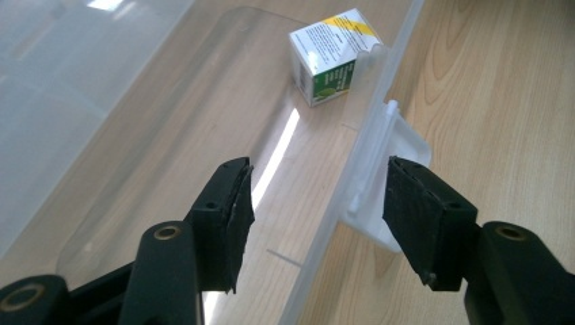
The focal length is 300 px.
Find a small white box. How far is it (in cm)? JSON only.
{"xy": [328, 44], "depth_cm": 22.7}
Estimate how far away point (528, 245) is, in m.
0.061
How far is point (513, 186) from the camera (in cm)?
23.3
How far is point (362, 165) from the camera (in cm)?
14.4
